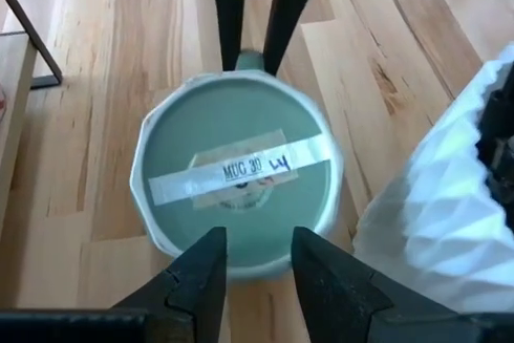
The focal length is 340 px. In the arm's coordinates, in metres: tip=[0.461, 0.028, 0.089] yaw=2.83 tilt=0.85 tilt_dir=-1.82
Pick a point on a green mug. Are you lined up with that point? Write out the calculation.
Green mug: pixel (236, 170)
Spot straight below the gripper: (264, 245)
Error right in the picture ≈ -0.009 m
Error up in the picture ≈ 0.025 m
Picture right, in the arm's axes = (cos(yaw), sin(yaw)) = (cos(2.83), sin(2.83)) = (-0.952, 0.307)
Picture up, in the arm's axes = (-sin(yaw), cos(yaw)) = (-0.307, -0.952)
Move = error right * picture right + error up * picture up = -0.009 * (-0.952, 0.307) + 0.025 * (-0.307, -0.952) = (0.001, -0.027) m
New position = tip + move = (0.461, 0.028) + (0.001, -0.027) = (0.462, 0.001) m
Length of the move = sqrt(0.001^2 + (-0.027)^2) = 0.027 m
Lined up (within 0.02 m)? 0.027 >= 0.02, so no
